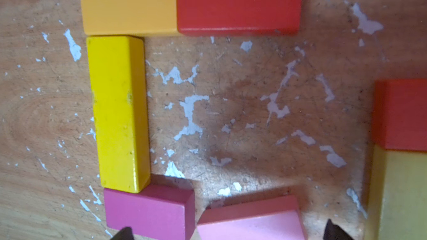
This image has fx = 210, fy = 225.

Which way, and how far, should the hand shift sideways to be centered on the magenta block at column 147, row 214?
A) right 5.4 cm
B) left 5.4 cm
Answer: B
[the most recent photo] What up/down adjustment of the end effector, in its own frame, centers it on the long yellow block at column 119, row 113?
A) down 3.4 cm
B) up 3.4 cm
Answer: B
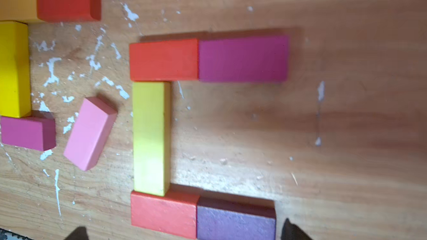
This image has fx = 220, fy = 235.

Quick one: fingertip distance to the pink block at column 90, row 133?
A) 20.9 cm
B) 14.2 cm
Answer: B
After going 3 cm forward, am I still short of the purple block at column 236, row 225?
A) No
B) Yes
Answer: B
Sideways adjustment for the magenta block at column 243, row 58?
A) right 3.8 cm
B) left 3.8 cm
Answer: A
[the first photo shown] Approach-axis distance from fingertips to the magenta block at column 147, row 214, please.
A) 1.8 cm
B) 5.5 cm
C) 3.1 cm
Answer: C
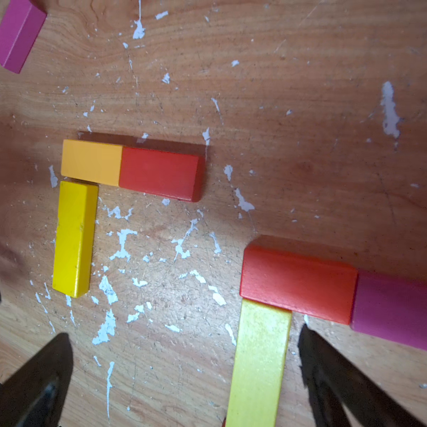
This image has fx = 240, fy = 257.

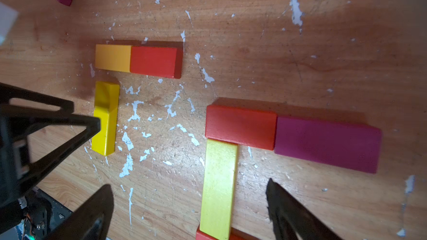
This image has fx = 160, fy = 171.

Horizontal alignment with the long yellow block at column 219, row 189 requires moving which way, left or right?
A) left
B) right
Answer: B
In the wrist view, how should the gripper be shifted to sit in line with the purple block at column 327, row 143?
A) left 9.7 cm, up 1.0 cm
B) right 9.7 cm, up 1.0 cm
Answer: B
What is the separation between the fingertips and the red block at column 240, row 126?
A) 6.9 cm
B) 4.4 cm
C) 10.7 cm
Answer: A
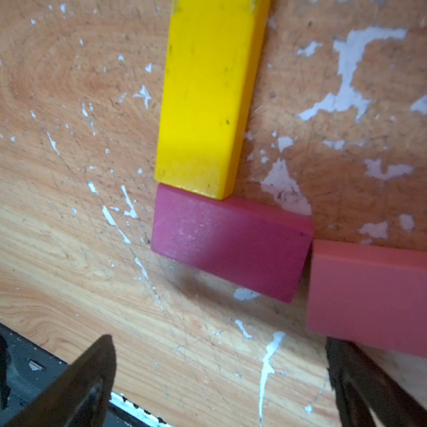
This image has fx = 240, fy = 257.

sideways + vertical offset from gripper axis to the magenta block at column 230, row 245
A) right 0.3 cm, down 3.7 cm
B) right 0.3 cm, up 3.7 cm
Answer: B
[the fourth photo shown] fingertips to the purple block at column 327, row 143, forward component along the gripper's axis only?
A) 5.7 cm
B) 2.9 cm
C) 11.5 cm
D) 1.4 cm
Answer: B
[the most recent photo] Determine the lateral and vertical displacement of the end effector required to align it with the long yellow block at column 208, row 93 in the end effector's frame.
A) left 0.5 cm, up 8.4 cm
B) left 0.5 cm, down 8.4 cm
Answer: A
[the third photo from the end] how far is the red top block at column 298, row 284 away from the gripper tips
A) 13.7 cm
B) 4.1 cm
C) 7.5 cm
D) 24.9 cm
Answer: C
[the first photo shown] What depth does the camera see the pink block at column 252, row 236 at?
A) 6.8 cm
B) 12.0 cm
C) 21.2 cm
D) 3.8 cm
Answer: B
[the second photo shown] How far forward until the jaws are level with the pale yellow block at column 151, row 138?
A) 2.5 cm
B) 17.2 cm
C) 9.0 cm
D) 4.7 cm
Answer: C
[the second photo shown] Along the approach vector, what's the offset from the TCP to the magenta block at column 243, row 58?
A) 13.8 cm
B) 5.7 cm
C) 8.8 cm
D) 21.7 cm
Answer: C
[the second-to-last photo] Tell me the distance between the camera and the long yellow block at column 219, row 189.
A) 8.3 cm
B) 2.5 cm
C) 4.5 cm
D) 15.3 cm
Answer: D
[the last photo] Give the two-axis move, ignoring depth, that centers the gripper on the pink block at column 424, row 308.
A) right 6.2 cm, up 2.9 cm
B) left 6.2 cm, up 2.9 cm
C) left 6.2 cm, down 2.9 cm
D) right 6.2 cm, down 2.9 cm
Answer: A
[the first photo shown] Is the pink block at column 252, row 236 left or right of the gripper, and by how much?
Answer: right 1.2 cm
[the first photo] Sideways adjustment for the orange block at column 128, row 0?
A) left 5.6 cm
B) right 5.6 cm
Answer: A
